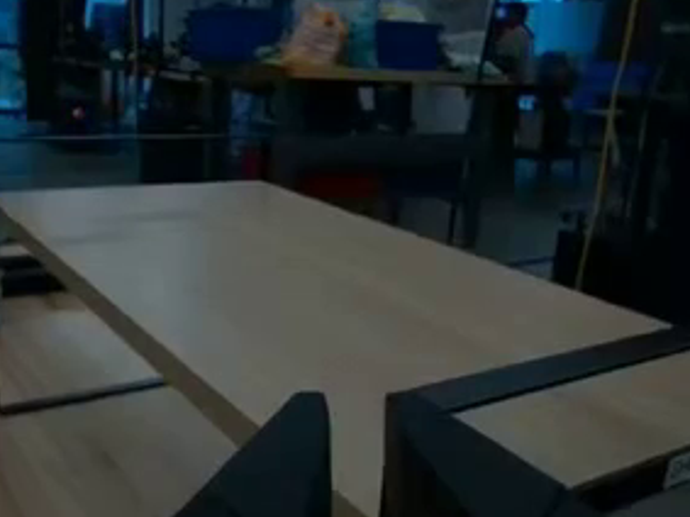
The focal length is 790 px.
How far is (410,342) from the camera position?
0.268 m

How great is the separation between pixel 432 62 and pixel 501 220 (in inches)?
32.98

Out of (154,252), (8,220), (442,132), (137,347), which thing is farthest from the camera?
(442,132)

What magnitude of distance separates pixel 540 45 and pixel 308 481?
4.319 meters

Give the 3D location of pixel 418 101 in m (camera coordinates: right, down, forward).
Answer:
(0.359, -0.787, 4.040)

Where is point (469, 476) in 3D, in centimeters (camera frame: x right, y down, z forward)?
(1.2, 2.1, 7.7)

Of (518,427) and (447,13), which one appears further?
(447,13)

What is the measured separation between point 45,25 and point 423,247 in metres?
3.631

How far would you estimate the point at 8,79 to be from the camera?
3494mm

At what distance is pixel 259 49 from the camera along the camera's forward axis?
353.6cm

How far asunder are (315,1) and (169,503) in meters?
3.279

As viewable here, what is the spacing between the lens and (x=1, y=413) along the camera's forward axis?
19.41 inches

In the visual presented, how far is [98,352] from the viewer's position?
0.604 meters

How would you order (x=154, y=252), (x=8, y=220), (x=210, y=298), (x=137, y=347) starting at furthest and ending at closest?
(x=8, y=220) > (x=154, y=252) > (x=210, y=298) > (x=137, y=347)

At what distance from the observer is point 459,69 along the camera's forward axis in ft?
12.448

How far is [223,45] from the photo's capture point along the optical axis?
343.5cm

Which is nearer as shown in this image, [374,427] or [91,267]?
[374,427]

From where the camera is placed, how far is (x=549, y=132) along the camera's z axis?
4.115 metres

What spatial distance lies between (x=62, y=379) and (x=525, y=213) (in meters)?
3.647

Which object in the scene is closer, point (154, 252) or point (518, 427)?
point (518, 427)

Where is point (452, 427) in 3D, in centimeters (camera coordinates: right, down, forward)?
(1.2, 1.9, 9.1)

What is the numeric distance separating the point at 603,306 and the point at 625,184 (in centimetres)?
306.9

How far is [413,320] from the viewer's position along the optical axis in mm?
291
